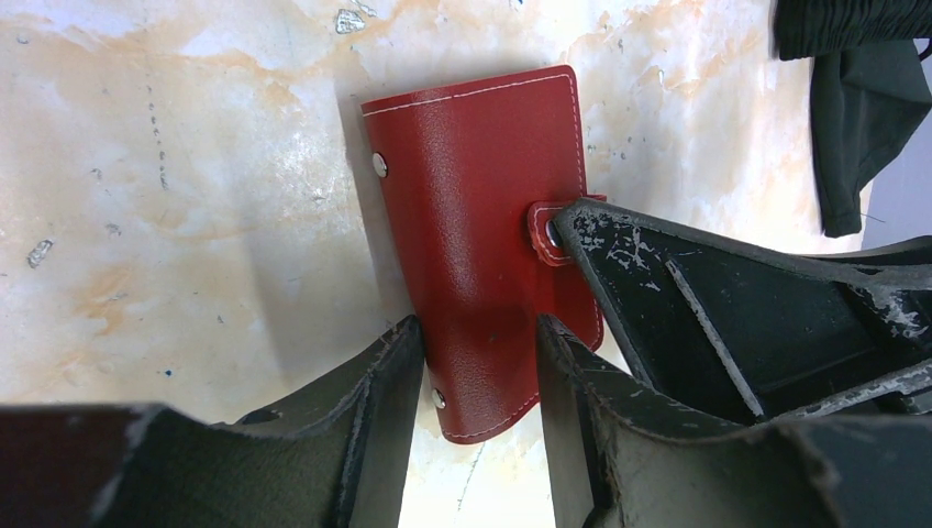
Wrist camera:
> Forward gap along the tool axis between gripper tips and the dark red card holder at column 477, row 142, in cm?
3 cm
